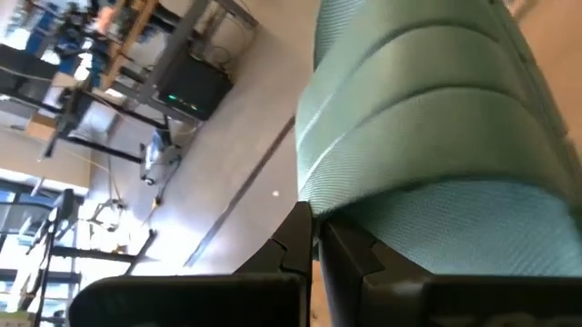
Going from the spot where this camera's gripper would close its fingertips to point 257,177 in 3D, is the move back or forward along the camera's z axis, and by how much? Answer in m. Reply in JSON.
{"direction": "forward", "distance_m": 2.057}

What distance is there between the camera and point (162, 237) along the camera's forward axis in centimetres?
276.5

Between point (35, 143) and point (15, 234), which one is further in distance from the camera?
point (35, 143)

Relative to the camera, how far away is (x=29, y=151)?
3.595 meters

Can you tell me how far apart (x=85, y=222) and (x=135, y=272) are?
116.8 cm

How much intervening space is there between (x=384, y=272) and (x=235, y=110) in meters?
2.727

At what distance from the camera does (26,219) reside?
319.9 centimetres

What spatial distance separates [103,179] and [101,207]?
2.106 ft

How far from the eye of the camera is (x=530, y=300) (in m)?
0.035

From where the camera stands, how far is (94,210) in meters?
3.848

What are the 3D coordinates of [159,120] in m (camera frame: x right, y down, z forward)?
(-1.496, -0.516, 3.285)

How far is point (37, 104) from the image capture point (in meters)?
2.440

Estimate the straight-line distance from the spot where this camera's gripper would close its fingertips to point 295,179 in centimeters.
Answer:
180.5

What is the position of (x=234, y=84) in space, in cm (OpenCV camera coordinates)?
(-57.1, -79.7, 284.6)

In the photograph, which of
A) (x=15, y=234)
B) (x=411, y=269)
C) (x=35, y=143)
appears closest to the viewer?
(x=411, y=269)

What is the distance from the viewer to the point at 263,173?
2.139 metres

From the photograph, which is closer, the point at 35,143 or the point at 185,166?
the point at 185,166

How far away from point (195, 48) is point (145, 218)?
182.2cm

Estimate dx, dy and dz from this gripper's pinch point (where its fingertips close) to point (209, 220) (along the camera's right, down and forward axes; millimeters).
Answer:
(-684, 417, 2264)

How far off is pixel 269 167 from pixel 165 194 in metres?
1.505

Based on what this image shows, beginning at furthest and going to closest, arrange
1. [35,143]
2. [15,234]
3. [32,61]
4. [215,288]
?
[35,143]
[15,234]
[32,61]
[215,288]

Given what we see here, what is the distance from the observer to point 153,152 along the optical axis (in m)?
3.194

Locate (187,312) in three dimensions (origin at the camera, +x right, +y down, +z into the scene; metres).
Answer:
(-0.013, 0.018, 0.035)

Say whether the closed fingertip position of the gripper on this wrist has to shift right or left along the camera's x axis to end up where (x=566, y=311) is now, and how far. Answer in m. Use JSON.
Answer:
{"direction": "right", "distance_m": 0.024}

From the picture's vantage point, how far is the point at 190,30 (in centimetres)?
261.9

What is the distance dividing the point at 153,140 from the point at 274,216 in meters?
2.103
